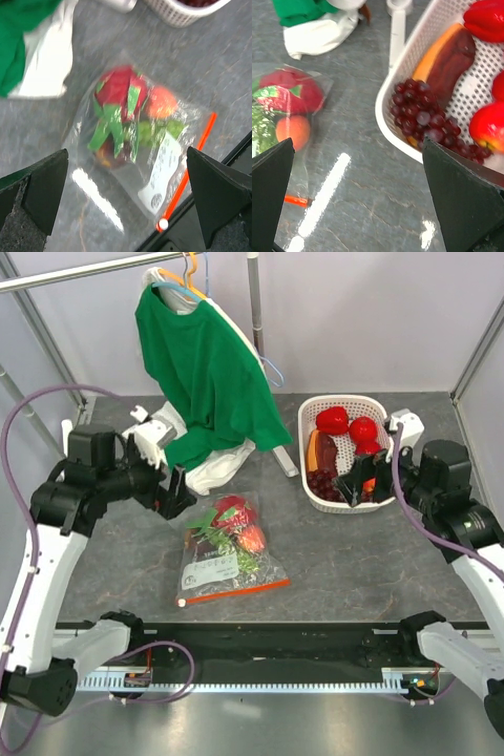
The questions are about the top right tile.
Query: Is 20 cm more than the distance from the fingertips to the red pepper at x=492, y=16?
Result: No.
